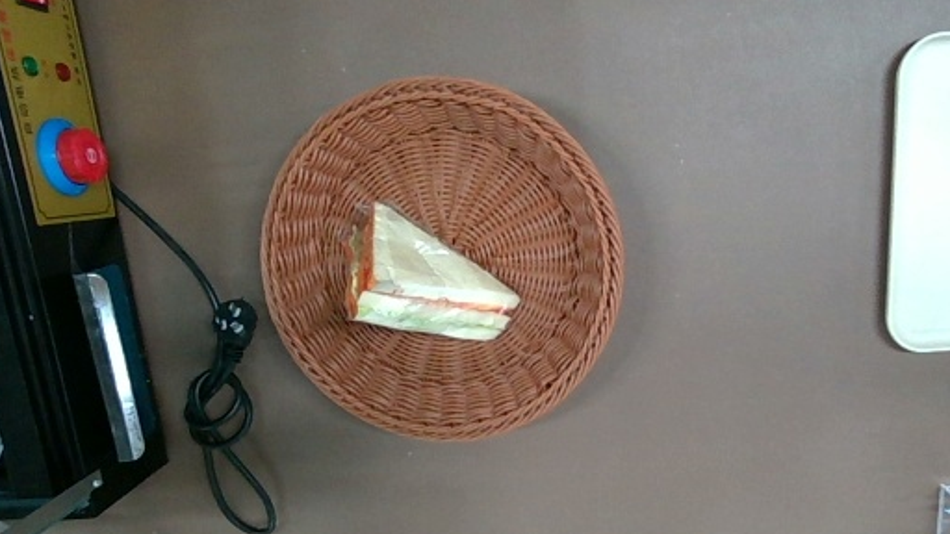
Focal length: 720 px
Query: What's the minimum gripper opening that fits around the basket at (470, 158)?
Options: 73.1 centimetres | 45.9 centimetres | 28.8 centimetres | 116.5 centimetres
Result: 28.8 centimetres
